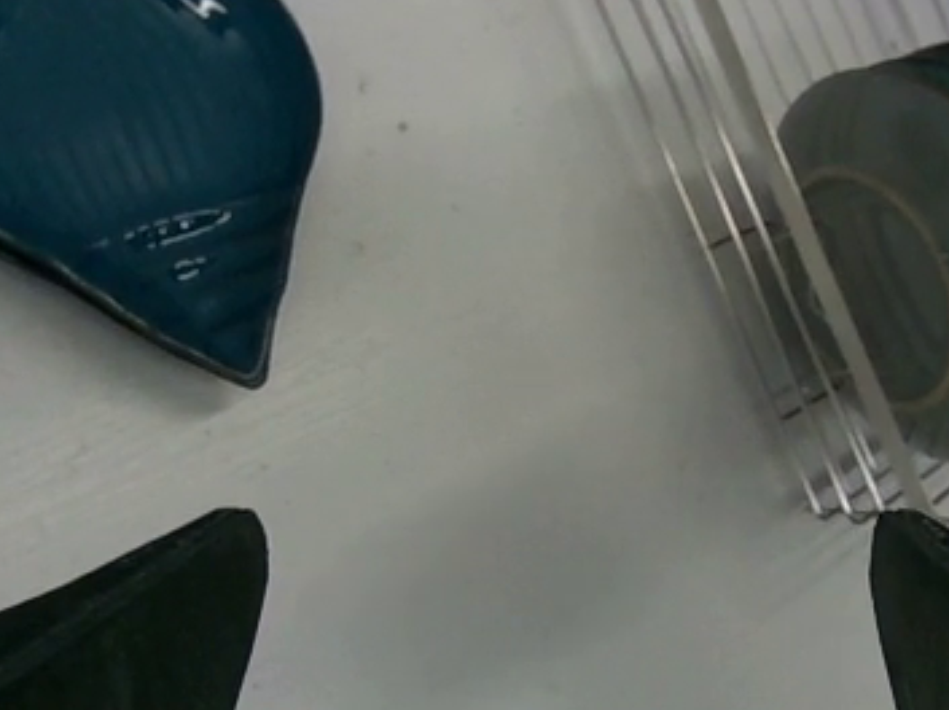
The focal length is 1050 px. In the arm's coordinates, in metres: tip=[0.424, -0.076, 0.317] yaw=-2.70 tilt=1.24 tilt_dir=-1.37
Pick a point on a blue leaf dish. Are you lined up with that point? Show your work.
Blue leaf dish: at (103, 92)
Where the gripper would land if lowered straight down: (116, 643)
Offset right in the image ~ -0.037 m
Offset up in the image ~ 0.203 m
Image right, in the arm's axes = (cos(yaw), sin(yaw)) = (cos(-2.70), sin(-2.70)) = (-0.904, -0.427)
Image up, in the arm's axes = (-sin(yaw), cos(yaw)) = (0.427, -0.904)
Move = offset right * image right + offset up * image up = -0.037 * (-0.904, -0.427) + 0.203 * (0.427, -0.904) = (0.120, -0.168) m
New position = tip + move = (0.424, -0.076) + (0.120, -0.168) = (0.544, -0.244) m
Distance to move = sqrt(0.120**2 + (-0.168)**2) = 0.206 m
Lined up (within 0.02 m)? 0.206 >= 0.02, so no
